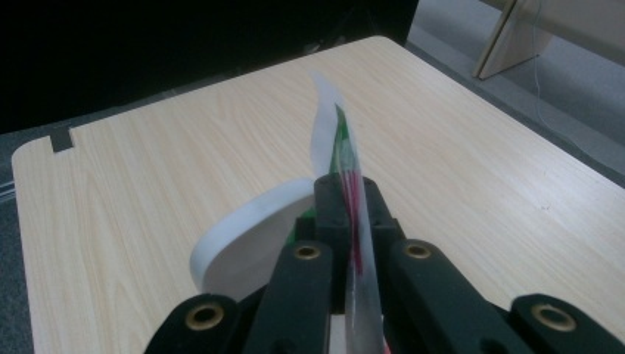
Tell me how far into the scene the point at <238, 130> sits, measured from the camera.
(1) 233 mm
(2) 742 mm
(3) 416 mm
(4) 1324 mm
(3)
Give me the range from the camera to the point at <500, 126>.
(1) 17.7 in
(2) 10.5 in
(1)
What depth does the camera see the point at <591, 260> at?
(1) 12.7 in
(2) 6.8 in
(1)
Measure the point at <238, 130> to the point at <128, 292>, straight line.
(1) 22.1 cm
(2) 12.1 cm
(1)
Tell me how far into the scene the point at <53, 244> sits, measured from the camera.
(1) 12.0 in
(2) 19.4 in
(1)
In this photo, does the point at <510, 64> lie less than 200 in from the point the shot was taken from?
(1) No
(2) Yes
(2)
